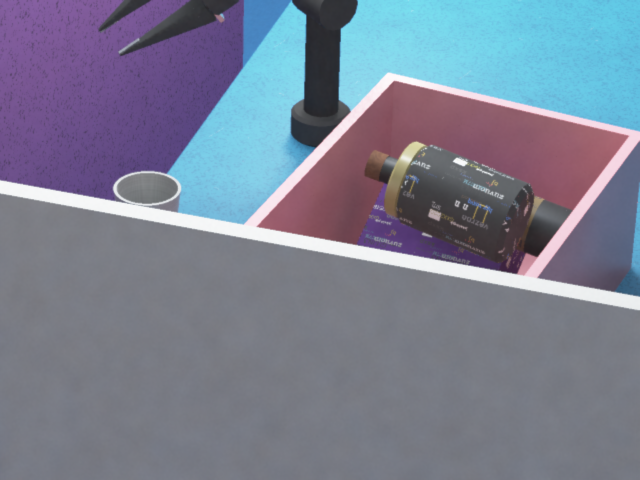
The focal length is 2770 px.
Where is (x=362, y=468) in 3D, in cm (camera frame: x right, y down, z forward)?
(3.8, 20.2, 245.3)

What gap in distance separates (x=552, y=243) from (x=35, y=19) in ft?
3.014

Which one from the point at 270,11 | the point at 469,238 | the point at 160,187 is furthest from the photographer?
the point at 270,11

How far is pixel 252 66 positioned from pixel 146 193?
0.464 meters

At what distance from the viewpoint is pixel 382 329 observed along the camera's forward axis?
237.2 cm

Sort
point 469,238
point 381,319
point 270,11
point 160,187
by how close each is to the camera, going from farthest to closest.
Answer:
1. point 270,11
2. point 160,187
3. point 469,238
4. point 381,319

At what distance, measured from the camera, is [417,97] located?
3.061 metres

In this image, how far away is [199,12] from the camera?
304.2 centimetres

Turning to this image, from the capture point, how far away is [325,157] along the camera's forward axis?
2923 millimetres

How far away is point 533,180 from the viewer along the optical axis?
304.8cm

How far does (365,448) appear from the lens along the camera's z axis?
2441 millimetres

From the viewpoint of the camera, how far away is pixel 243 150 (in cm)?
326.5

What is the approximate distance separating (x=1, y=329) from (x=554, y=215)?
67.3 cm

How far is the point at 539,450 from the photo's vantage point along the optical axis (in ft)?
7.829

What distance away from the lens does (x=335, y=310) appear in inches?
93.58

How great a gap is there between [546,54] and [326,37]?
39.6 cm

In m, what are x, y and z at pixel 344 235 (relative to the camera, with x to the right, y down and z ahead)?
(0.027, -0.005, 3.036)

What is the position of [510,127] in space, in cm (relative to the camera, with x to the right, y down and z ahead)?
(20.8, -12.3, 302.9)

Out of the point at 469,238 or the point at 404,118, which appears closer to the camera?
the point at 469,238

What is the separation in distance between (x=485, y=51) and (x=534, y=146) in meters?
0.490

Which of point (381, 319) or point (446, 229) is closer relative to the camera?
point (381, 319)

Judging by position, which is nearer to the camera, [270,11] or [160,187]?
[160,187]

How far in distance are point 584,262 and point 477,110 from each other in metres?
0.254
